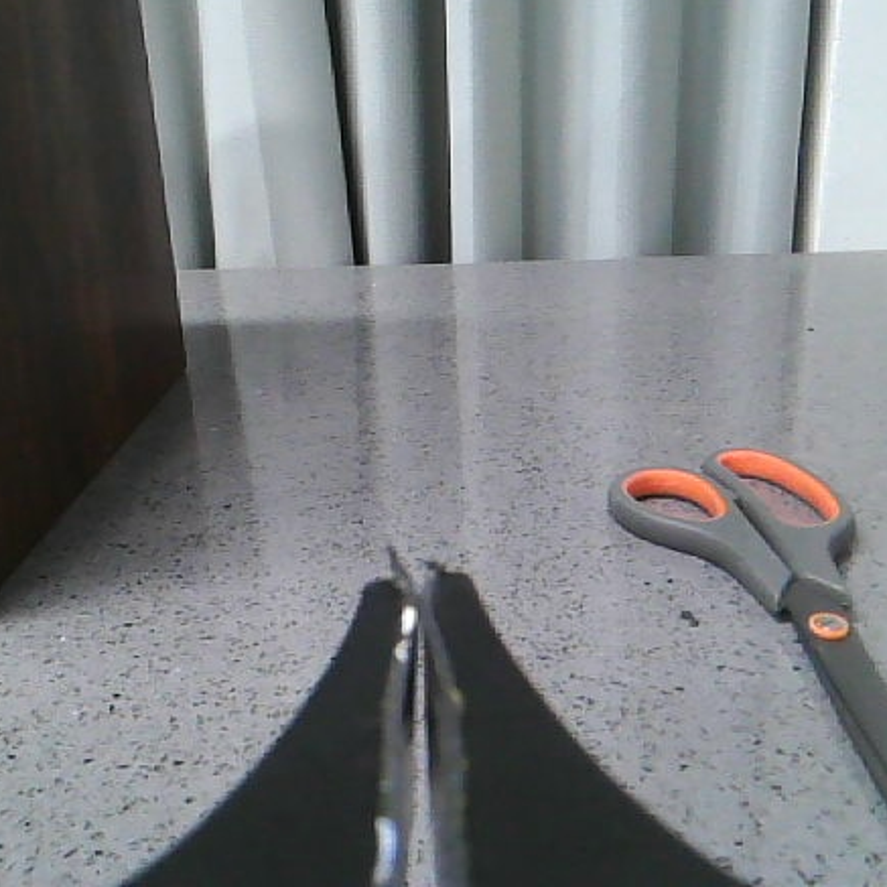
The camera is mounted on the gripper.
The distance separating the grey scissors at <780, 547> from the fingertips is 236 mm.
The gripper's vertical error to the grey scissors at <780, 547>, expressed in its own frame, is 93 mm down.
